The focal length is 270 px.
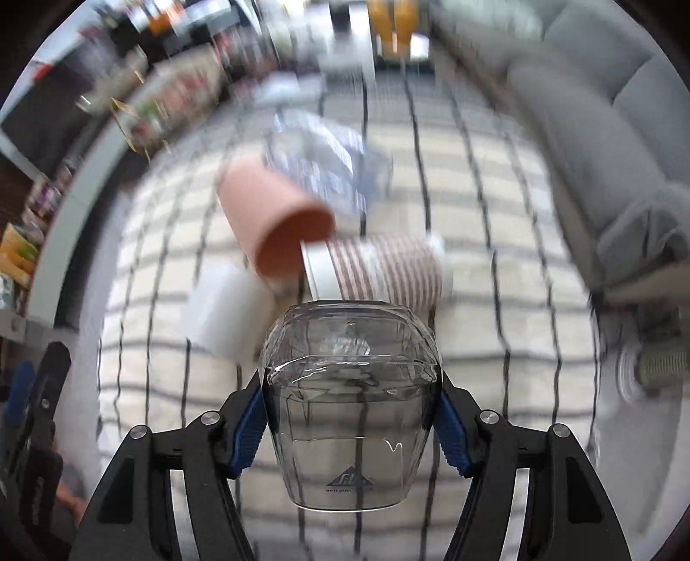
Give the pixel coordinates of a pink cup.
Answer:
(276, 216)

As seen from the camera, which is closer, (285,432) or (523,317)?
(285,432)

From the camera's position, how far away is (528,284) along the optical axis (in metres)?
0.19

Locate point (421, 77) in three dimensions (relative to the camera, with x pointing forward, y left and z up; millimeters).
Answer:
(296, -112, 340)

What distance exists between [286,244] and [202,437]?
0.14m

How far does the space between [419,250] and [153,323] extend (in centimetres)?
25.1

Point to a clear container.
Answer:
(332, 160)

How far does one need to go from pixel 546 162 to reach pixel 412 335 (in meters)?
0.31

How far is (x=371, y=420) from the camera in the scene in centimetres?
8.0

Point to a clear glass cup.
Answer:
[349,410]

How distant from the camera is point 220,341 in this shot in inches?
5.69

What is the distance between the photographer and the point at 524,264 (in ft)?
0.63

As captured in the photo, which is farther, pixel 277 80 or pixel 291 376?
pixel 277 80

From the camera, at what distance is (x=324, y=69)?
0.48m

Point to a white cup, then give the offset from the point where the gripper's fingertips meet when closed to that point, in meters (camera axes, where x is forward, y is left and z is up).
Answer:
[224, 311], offset (0.016, 0.074, 0.028)

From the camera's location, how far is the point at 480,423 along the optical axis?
0.07 meters

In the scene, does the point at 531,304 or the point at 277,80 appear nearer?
the point at 531,304

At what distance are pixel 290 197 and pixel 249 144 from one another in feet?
0.63

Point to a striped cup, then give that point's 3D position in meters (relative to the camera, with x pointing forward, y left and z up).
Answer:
(388, 272), at (0.146, -0.022, 0.014)

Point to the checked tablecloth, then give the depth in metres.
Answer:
(496, 207), 0.212 metres

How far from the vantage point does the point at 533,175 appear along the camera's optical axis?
0.22 meters

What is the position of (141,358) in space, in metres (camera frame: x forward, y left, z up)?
(0.202, 0.209, -0.062)

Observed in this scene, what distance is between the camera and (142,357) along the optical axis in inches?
7.95
